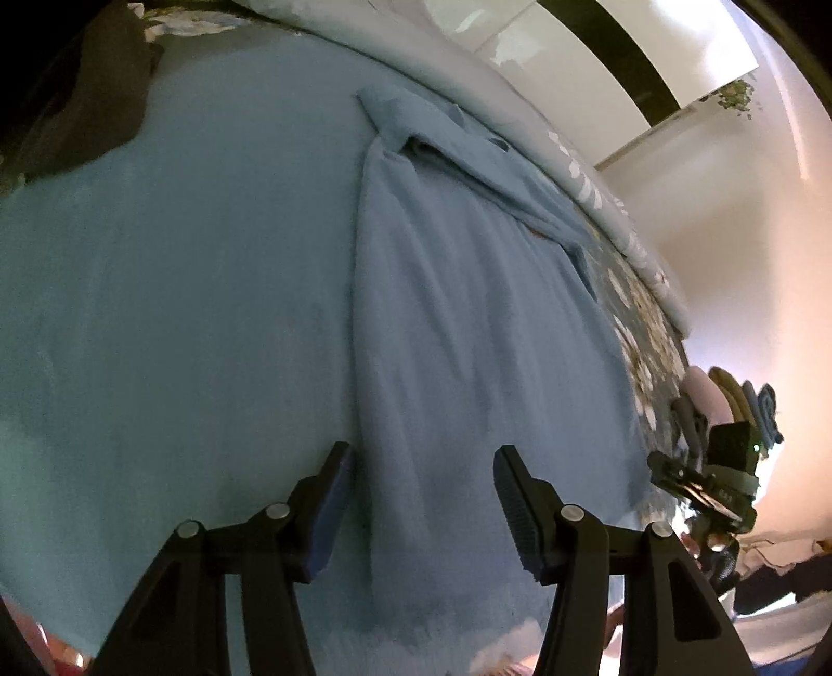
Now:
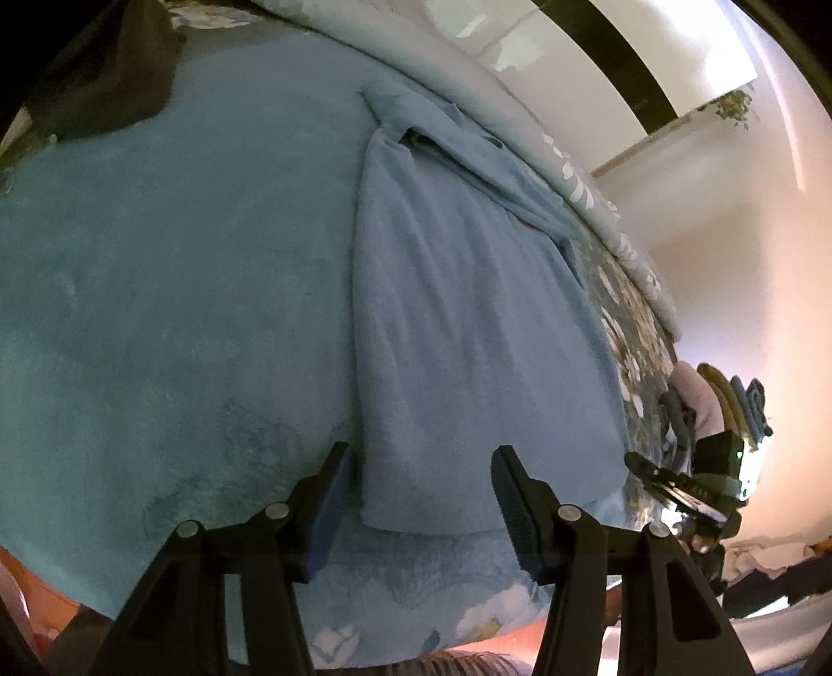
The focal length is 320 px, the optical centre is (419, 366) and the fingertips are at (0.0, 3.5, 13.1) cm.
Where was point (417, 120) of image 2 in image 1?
[419, 127]
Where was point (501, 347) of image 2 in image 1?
[511, 367]
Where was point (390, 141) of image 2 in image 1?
[390, 153]
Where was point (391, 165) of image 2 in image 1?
[392, 179]
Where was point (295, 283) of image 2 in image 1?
[290, 316]
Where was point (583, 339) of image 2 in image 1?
[596, 354]
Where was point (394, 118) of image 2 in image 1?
[394, 126]
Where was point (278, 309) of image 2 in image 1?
[274, 350]
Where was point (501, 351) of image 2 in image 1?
[511, 371]
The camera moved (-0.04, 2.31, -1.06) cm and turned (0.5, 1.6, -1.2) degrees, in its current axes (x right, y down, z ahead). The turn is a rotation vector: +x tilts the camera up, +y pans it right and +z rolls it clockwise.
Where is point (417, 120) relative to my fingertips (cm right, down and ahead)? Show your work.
Match in image 1: (419, 127)
Lens distortion: too large to triangulate
Depth by eye ≈ 21.9 cm
Right of the camera ≈ -0.2 cm
Down from the camera ≈ -21.4 cm
From the fingertips = (right, down, depth) − fingertips = (-0.2, -21.4, 21.9) − (0.0, 3.5, 13.1) = (-0.2, -24.9, 8.8) cm
Between the fingers? no
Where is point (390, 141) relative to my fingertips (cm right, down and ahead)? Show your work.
Match in image 1: (390, 153)
Lens distortion: too large to triangulate
Depth by eye ≈ 21.7 cm
Right of the camera ≈ -2.4 cm
Down from the camera ≈ -18.6 cm
From the fingertips = (right, down, depth) − fingertips = (-2.4, -18.6, 21.7) − (0.0, 3.5, 13.1) = (-2.4, -22.1, 8.6) cm
Between the fingers? no
